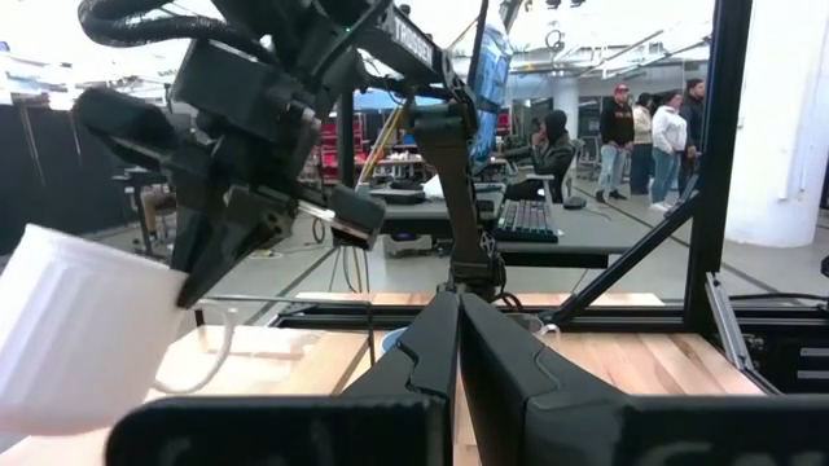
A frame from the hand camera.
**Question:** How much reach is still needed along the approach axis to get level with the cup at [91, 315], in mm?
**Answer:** ~81 millimeters

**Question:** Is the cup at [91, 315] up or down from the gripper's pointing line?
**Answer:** down

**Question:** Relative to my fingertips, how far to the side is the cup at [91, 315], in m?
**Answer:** left by 0.171 meters

